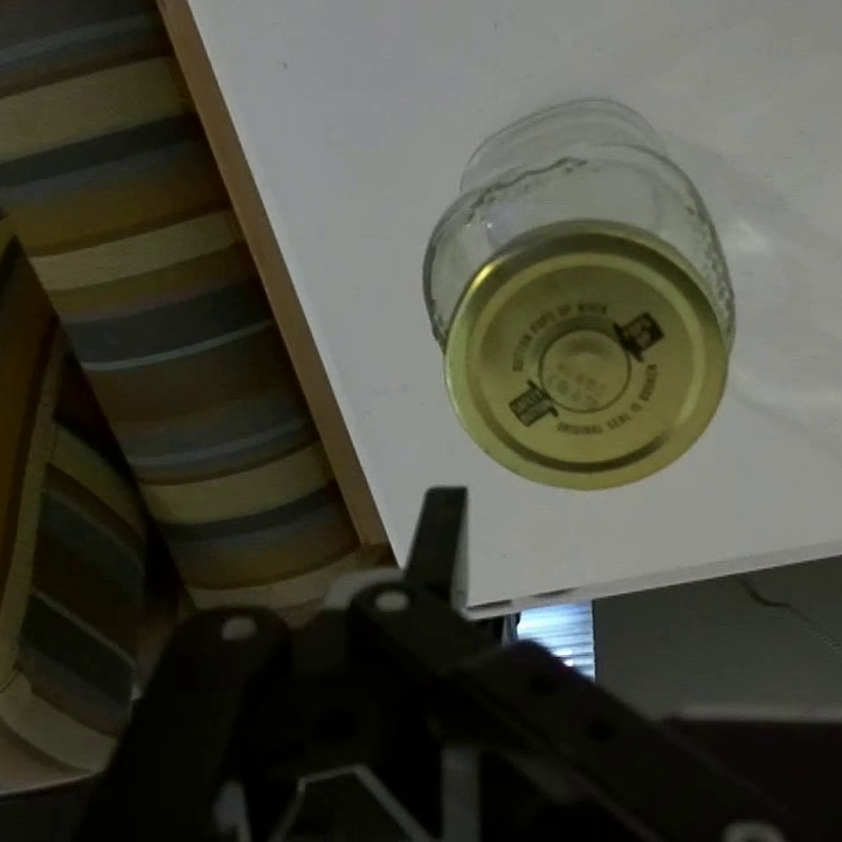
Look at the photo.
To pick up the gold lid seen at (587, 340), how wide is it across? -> The gold lid seen at (587, 340): about 6.5 centimetres.
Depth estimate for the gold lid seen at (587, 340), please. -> Approximately 19.8 centimetres.
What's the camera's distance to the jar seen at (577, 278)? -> Its depth is about 19.3 centimetres.
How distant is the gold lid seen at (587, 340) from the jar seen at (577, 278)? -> I'd say 1.5 centimetres.
